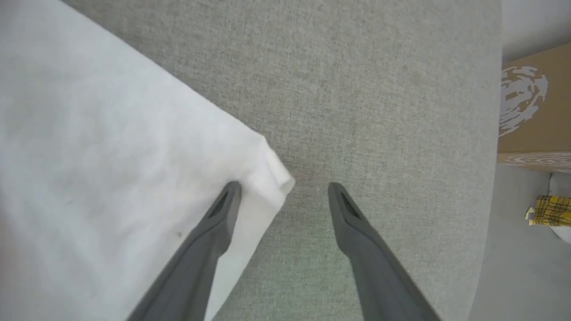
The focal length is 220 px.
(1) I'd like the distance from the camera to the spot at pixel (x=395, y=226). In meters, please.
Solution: 0.135 m
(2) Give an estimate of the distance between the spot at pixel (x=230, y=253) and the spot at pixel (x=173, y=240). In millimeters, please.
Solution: 25 mm
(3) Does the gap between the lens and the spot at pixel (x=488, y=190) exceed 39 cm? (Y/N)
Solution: N
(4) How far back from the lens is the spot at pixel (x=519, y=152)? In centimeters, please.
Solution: 49.8 cm
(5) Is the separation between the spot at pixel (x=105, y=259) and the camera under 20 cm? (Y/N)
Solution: Y
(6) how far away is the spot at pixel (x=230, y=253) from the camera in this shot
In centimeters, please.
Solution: 10.1 cm
